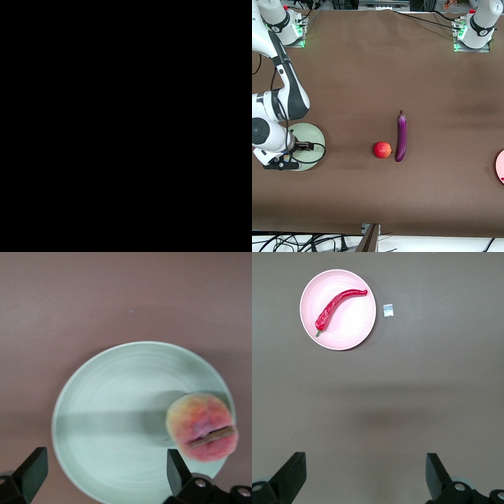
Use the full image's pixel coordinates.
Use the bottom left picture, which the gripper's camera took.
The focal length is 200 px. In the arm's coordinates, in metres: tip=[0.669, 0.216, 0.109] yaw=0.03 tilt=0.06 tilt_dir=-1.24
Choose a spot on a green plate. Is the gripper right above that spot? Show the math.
Green plate: at (111, 409)
Where the gripper would land: (111, 409)
Offset right in the picture ≈ -0.001 m
Offset up in the picture ≈ 0.000 m
Picture right, in the arm's axes = (cos(yaw), sin(yaw)) = (cos(0.03), sin(0.03)) = (1.000, 0.030)
Picture up, in the arm's axes = (-sin(yaw), cos(yaw)) = (-0.030, 1.000)
Move = offset right * picture right + offset up * picture up = -0.001 * (1.000, 0.030) + 0.000 * (-0.030, 1.000) = (-0.001, 0.000) m
New position = tip + move = (0.669, 0.216) + (-0.001, 0.000) = (0.668, 0.216) m
Distance to move = sqrt((-0.001)^2 + 0.000^2) = 0.001 m
Lined up (within 0.02 m)? 0.001 < 0.02, so yes
